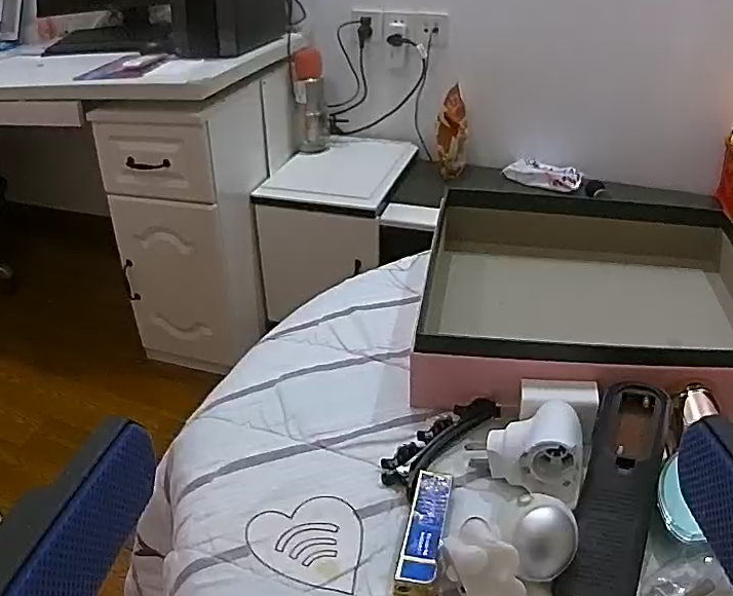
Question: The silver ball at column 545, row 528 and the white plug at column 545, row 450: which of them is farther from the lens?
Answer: white plug

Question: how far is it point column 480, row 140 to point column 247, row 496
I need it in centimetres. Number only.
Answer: 138

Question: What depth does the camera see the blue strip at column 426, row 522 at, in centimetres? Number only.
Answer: 33

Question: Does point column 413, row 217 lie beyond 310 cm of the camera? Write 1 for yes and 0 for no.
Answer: 0

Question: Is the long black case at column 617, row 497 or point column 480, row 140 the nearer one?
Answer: long black case at column 617, row 497

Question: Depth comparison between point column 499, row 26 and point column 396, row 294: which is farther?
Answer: point column 499, row 26

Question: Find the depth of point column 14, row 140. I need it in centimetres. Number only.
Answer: 208

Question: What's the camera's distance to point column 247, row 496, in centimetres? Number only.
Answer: 35

